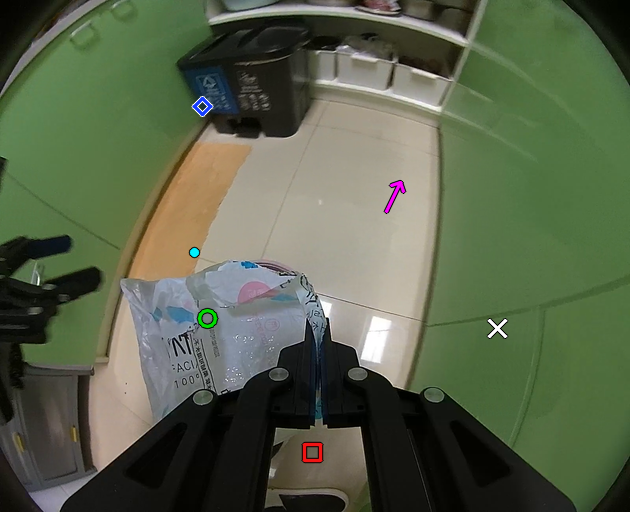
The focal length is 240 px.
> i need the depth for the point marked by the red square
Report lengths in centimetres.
49.9 centimetres
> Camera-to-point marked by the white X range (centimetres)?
25.6 centimetres
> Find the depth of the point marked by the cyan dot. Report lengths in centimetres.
66.6 centimetres
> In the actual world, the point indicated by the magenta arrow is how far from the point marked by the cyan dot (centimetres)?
68.0 centimetres
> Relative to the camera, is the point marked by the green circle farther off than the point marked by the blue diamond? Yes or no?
no
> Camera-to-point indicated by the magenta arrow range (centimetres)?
70.9 centimetres
